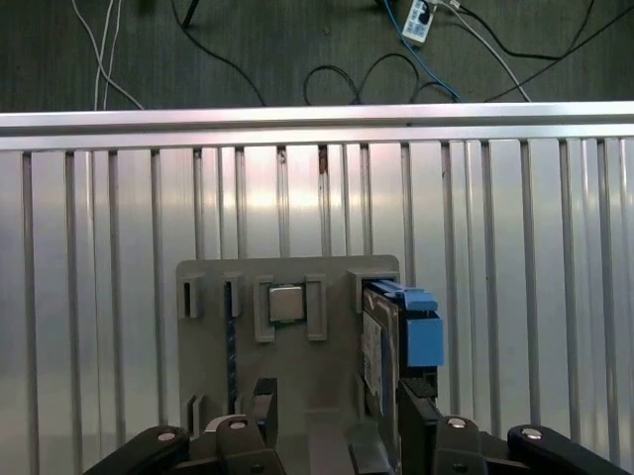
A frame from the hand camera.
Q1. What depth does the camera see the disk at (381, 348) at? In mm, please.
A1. Approx. 261 mm.

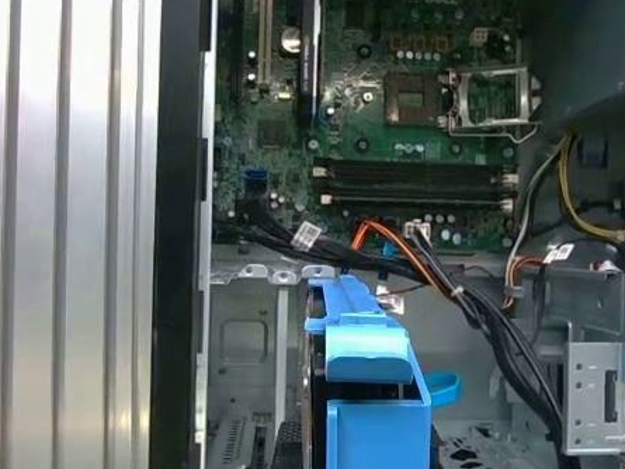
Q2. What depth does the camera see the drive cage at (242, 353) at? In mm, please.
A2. Approx. 442 mm.

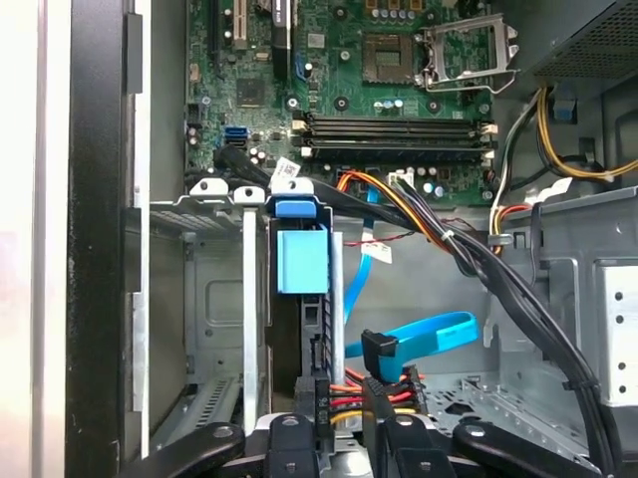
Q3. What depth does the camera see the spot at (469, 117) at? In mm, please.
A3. Approx. 321 mm.

